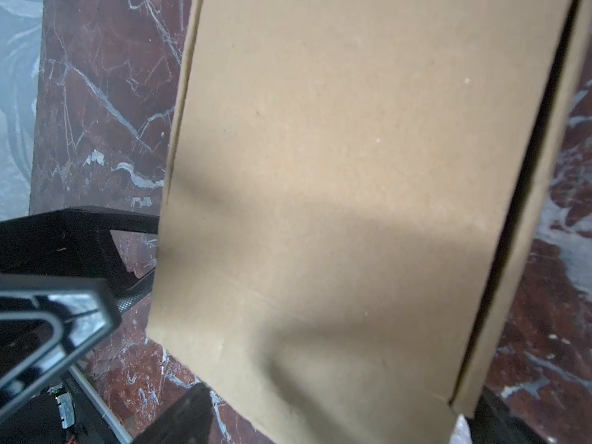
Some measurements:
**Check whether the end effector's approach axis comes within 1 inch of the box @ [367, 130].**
No

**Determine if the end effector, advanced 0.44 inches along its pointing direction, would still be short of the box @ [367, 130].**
Yes

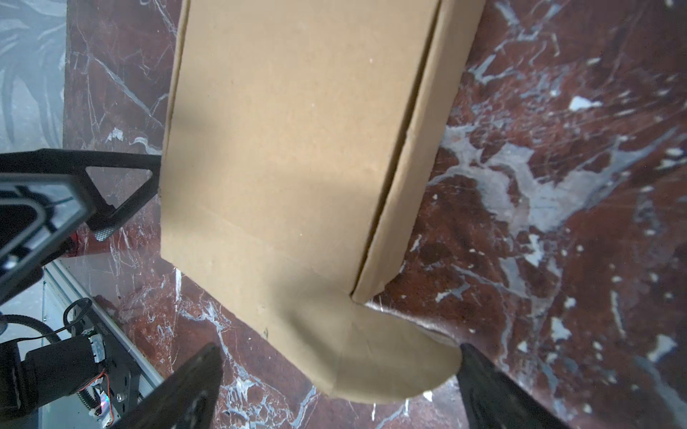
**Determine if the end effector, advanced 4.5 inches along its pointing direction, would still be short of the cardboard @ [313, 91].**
No

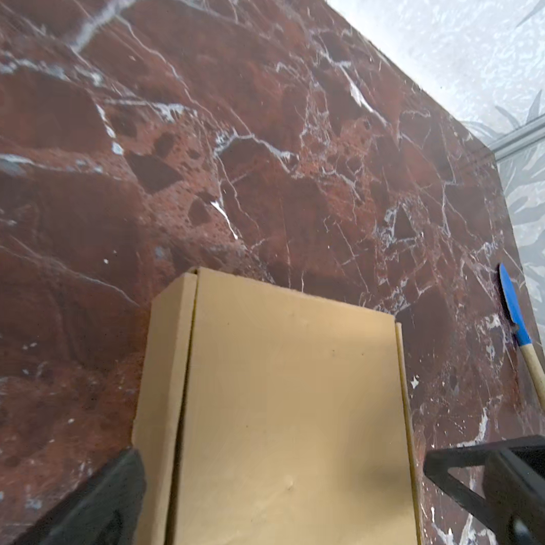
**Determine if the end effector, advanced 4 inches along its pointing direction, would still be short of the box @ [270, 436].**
No

